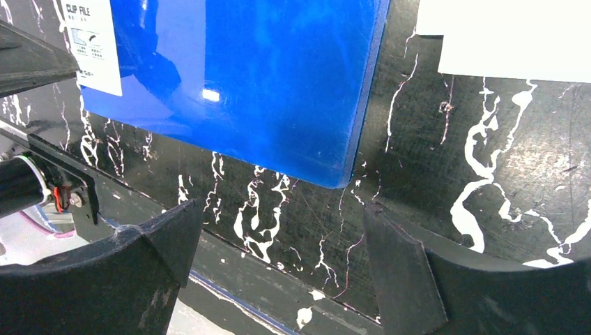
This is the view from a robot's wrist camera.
In the direction the gripper is pointing, how far off is the glossy blue plastic folder at [247, 72]? -> Something like 9.2 centimeters.
Determine the left-right offset of the glossy blue plastic folder at [247, 72] from the fingertips. -> Around 2.3 centimeters to the left.
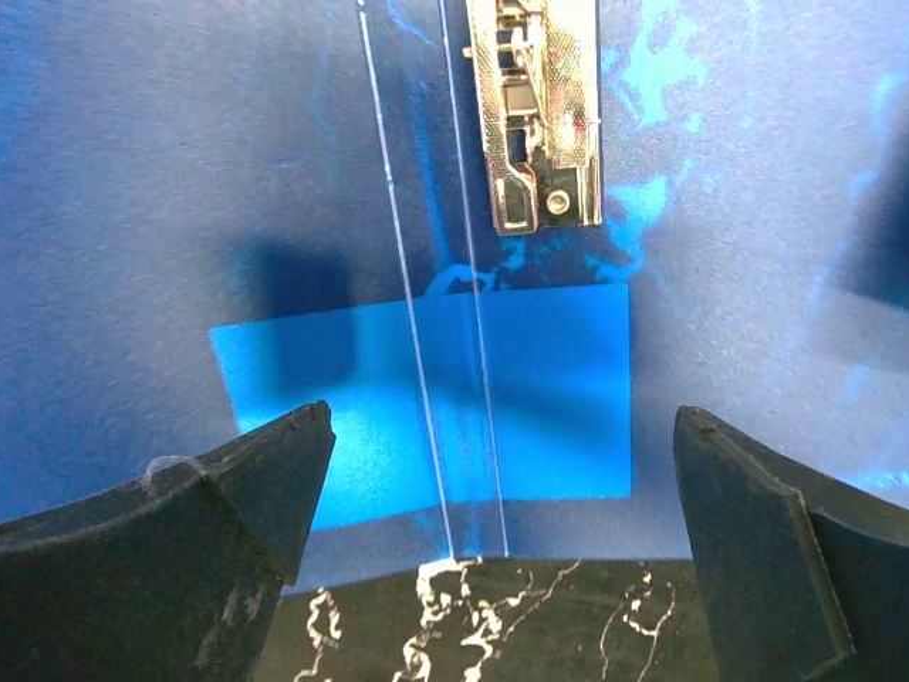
In the direction the gripper is pointing, how far off is the metal clip at [534, 53]? -> Something like 6.1 centimeters.
Determine the left-right offset of the metal clip at [534, 53] from the fingertips. -> Around 1.0 centimeters to the right.
